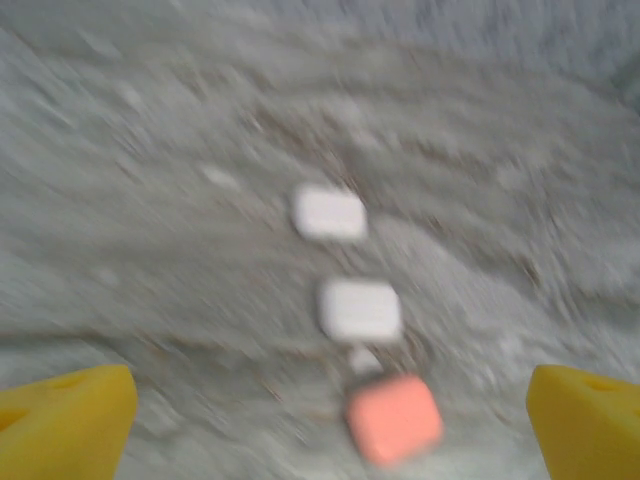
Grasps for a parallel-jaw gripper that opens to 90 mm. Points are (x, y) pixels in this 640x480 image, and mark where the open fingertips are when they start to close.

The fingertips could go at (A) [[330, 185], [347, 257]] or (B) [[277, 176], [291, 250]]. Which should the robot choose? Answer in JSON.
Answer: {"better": "A", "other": "slips"}

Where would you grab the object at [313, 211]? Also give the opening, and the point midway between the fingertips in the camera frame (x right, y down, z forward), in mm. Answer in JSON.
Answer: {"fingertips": [[321, 180], [332, 257]], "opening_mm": 76, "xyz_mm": [7, -19, 322]}

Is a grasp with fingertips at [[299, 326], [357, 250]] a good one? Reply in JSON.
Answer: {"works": false, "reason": "slips"}

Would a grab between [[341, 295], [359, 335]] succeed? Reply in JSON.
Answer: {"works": false, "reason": "too_narrow"}

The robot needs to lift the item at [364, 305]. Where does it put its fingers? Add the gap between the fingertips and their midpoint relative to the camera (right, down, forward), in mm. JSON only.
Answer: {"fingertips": [[354, 274], [361, 356]], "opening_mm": 62, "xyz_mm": [29, 53, 285]}

